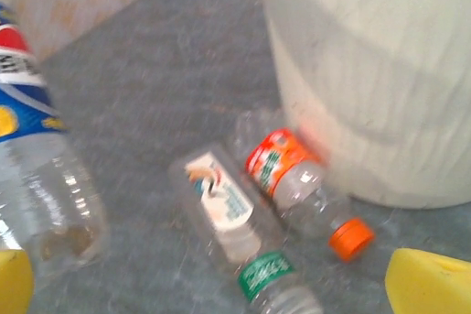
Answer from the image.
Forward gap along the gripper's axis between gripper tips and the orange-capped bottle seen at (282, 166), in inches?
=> about 7.1 inches
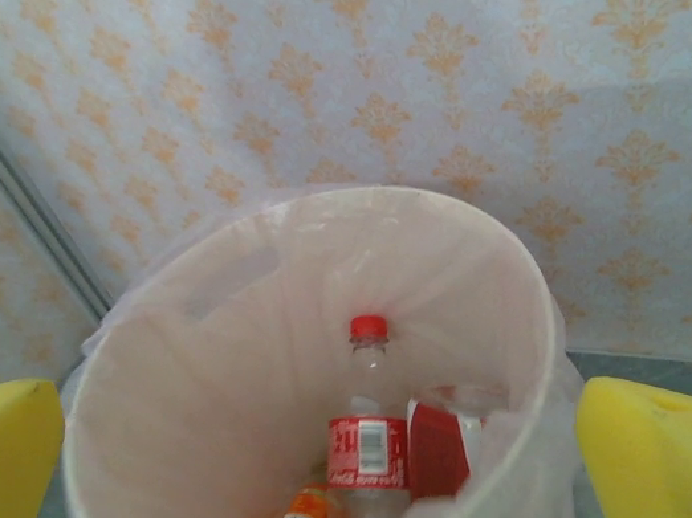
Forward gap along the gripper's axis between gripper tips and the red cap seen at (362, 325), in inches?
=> about 10.6 inches
